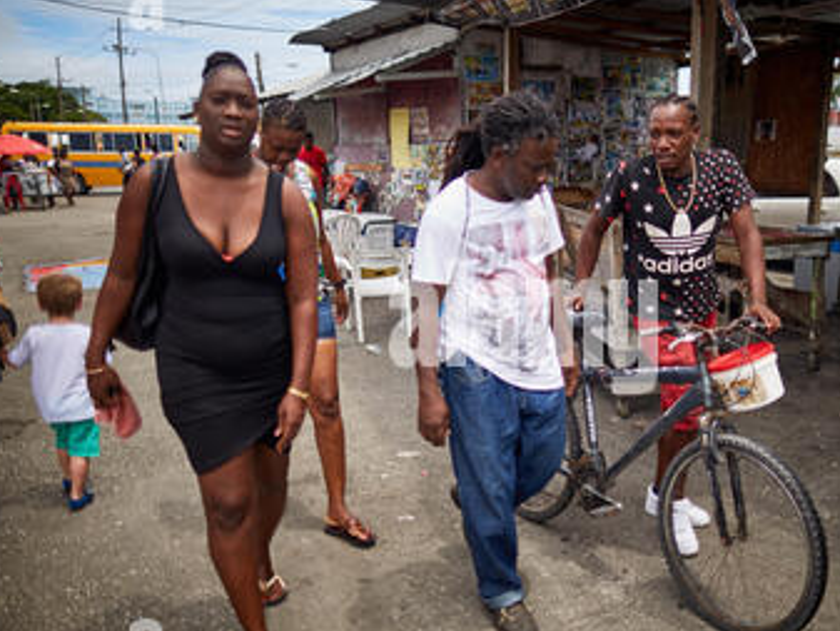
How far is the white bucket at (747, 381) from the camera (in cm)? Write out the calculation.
Opposite edges: (711, 379), (778, 357)
Physical span ~ 26.4 cm
Span in pixels = sqrt((778 - 711)**2 + (379 - 357)**2) = 71 px
Focal length ~ 720 px
Distance = focal length * physical span / span in pixels = 720 * 26.4 / 71 = 267.7 cm
